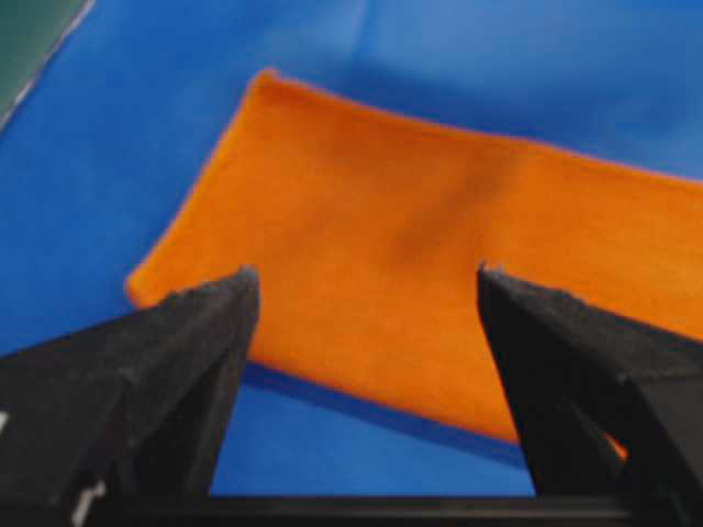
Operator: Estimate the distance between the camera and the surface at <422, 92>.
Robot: 14.2 inches
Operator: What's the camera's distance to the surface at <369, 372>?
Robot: 11.1 inches
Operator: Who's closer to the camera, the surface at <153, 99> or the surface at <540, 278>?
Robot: the surface at <540, 278>
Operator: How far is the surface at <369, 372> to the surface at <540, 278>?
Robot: 3.4 inches
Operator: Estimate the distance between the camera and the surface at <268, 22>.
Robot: 15.4 inches
